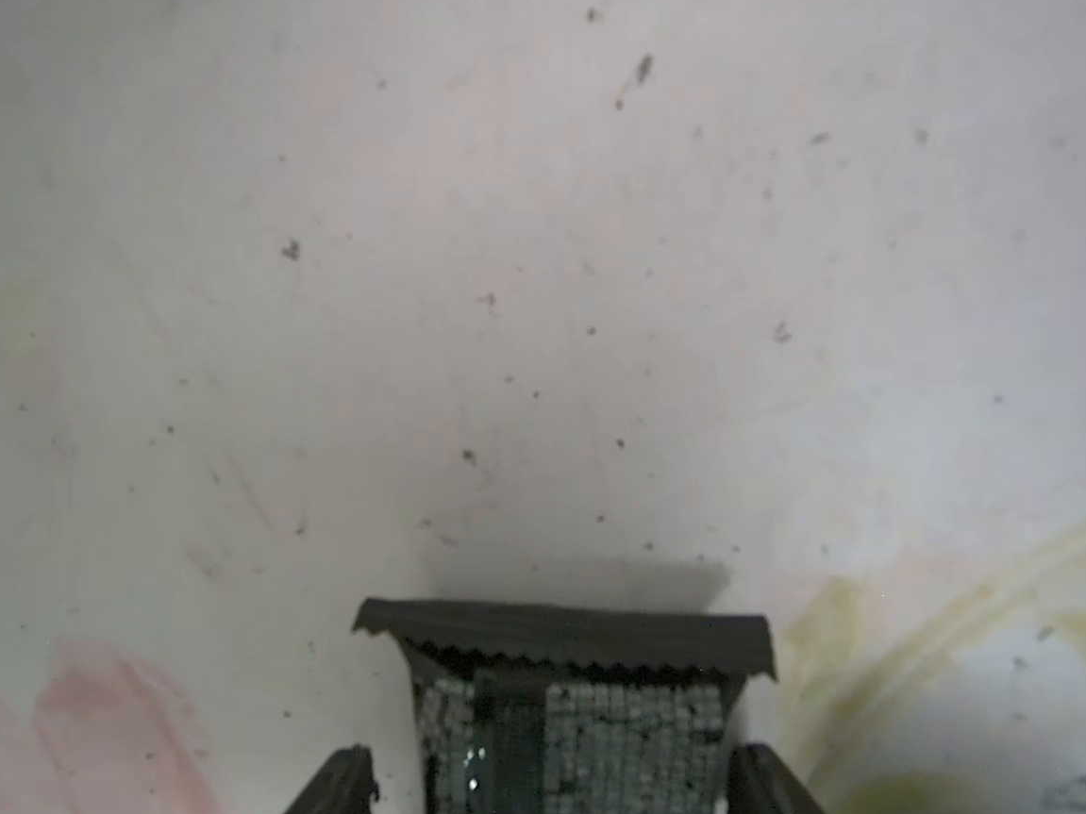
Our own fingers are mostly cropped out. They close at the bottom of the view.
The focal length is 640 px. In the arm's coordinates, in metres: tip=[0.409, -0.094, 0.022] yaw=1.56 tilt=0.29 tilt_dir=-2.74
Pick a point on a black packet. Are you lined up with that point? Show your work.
Black packet: pixel (570, 659)
Spot straight below the gripper: (551, 784)
Gap right in the image ≈ 0.004 m
Gap up in the image ≈ 0.024 m
Image right, in the arm's axes = (cos(yaw), sin(yaw)) = (cos(1.56), sin(1.56)) = (0.011, 1.000)
Image up, in the arm's axes = (-sin(yaw), cos(yaw)) = (-1.000, 0.011)
Move = gap right · image right + gap up · image up = 0.004 · (0.011, 1.000) + 0.024 · (-1.000, 0.011) = (-0.024, 0.004) m
New position = tip + move = (0.409, -0.094) + (-0.024, 0.004) = (0.385, -0.090) m
Distance to move = √((-0.024)² + 0.004²) = 0.024 m
Lined up (within 0.02 m)? 0.024 ≥ 0.02, so no
